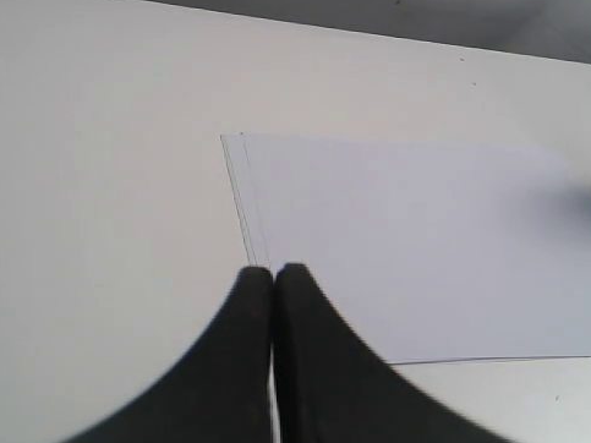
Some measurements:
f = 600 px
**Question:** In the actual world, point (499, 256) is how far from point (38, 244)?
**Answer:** 12.4 in

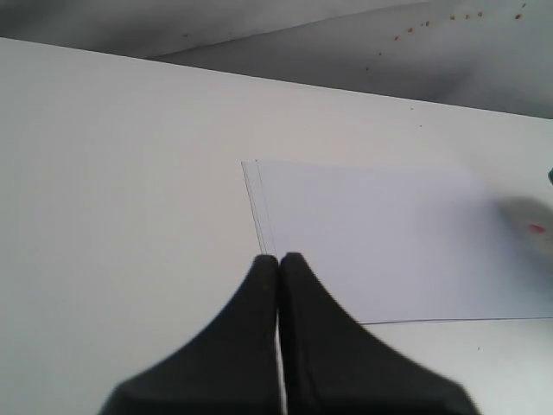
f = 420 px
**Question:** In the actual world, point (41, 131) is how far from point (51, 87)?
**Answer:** 3.7 in

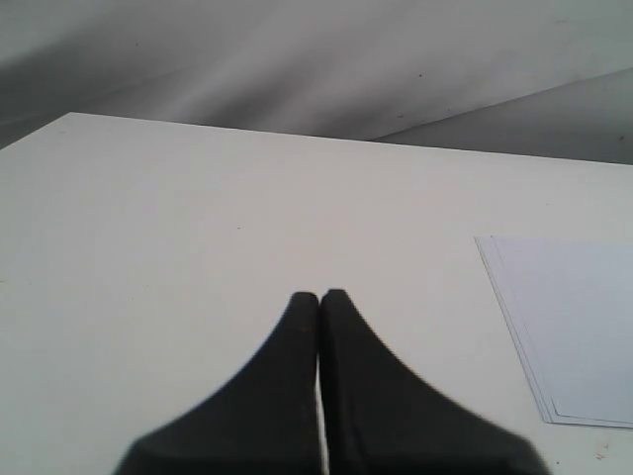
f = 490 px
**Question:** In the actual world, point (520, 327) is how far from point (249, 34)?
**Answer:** 22.2 in

